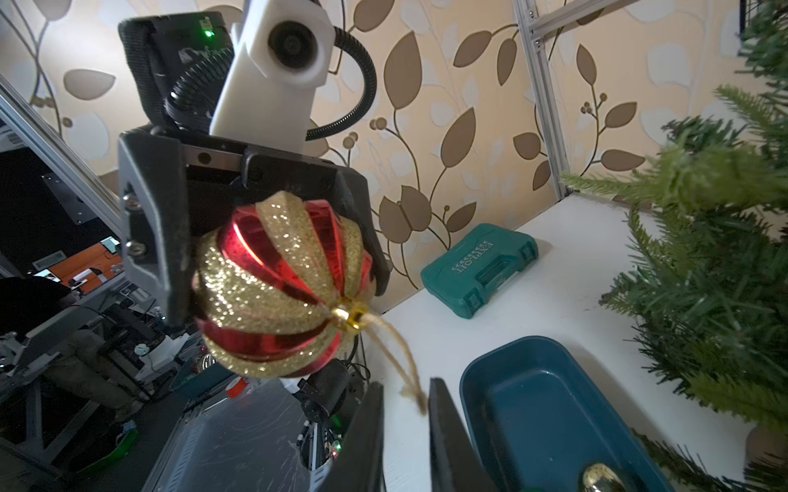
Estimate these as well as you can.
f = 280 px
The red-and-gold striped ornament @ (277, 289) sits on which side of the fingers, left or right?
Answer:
Compared with the jaws, the red-and-gold striped ornament @ (277, 289) is off to the left.
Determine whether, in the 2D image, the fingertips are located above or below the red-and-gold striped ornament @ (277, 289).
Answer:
In the 2D image, the fingertips are below the red-and-gold striped ornament @ (277, 289).
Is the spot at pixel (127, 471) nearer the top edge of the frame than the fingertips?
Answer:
No.
